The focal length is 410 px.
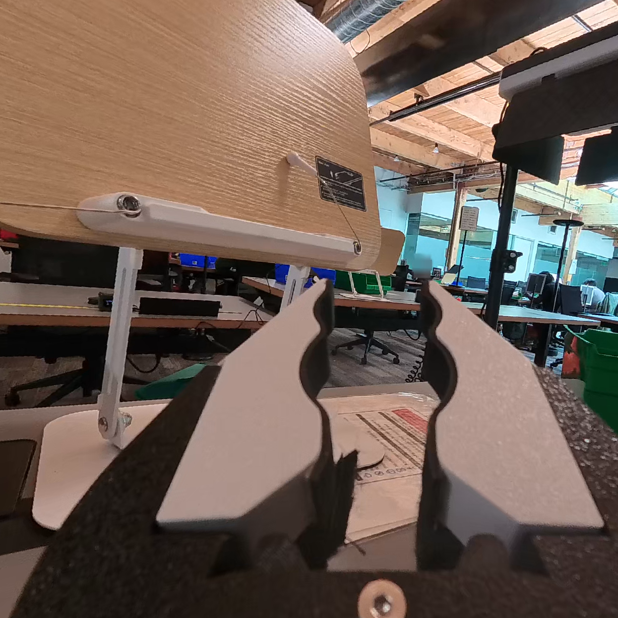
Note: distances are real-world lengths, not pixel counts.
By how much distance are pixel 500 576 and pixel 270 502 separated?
0.118 feet

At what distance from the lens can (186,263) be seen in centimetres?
390.6

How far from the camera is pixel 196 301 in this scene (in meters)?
1.528

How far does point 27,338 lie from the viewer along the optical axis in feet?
4.524

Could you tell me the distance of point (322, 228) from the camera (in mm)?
364

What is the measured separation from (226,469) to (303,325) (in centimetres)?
4.5

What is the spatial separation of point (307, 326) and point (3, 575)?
0.194 meters

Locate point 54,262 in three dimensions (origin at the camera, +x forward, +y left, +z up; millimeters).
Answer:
(2377, 1267, 225)

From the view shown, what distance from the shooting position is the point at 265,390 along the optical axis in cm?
9.0

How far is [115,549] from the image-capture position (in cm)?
6.3

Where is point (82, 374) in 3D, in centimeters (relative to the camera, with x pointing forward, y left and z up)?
(230.8, 111.7, -34.7)

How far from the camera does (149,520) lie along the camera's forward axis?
6.7 centimetres

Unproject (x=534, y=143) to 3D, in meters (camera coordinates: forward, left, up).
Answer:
(0.544, -0.328, 0.236)

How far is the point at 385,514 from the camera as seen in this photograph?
0.803ft

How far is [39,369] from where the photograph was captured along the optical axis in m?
2.998
